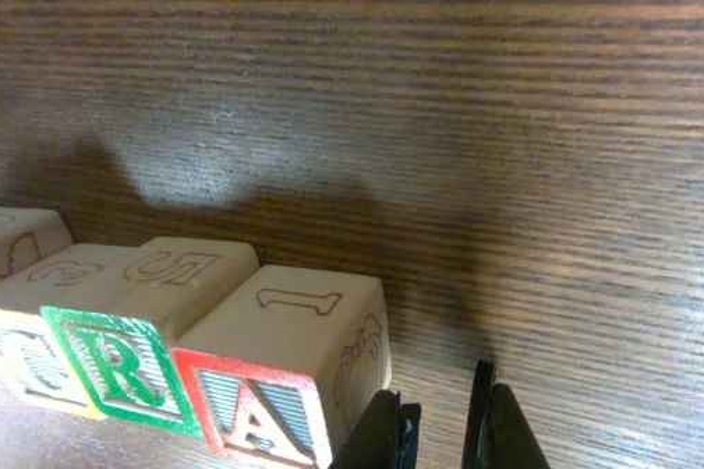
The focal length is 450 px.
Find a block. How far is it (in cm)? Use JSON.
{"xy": [282, 358], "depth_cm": 7.8}
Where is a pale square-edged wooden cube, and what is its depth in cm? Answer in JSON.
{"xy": [21, 353], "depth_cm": 10.0}
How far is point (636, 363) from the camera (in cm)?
8.9
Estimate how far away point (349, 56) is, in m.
0.079
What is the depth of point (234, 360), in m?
0.078
